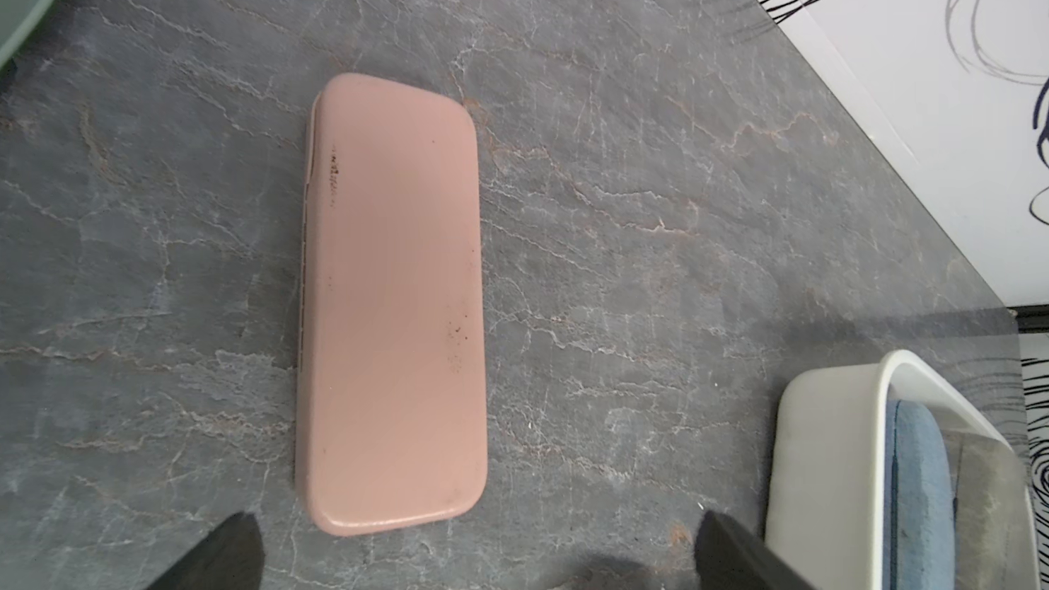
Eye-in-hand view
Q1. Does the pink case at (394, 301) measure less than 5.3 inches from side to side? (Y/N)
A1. Y

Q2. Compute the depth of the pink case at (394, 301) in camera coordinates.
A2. roughly 7.2 inches

